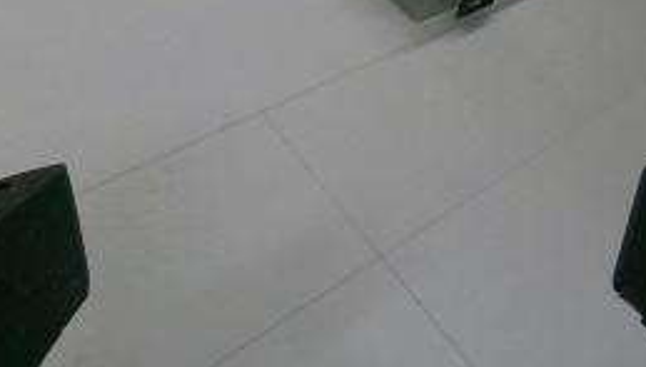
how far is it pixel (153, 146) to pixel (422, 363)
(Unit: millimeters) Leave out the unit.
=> 149
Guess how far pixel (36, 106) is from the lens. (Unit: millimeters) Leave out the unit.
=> 245
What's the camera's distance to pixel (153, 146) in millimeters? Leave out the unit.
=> 243
